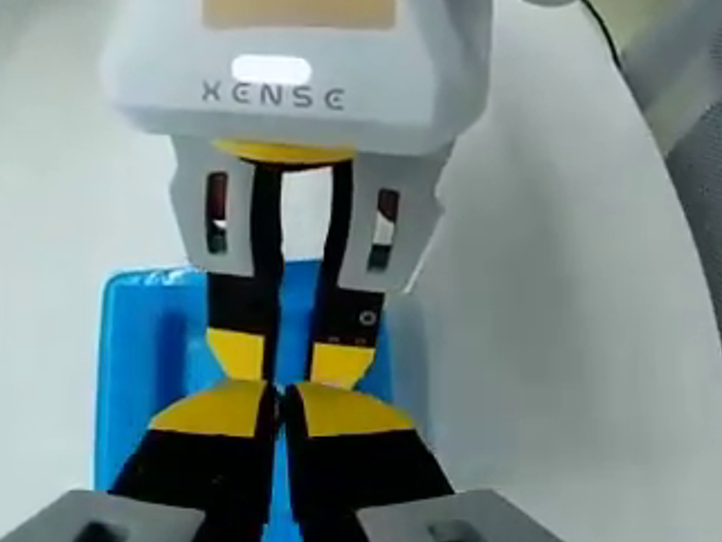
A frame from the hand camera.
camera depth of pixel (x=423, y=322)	248 mm
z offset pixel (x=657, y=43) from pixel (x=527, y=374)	47 mm
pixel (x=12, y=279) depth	242 mm
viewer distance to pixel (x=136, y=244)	255 mm
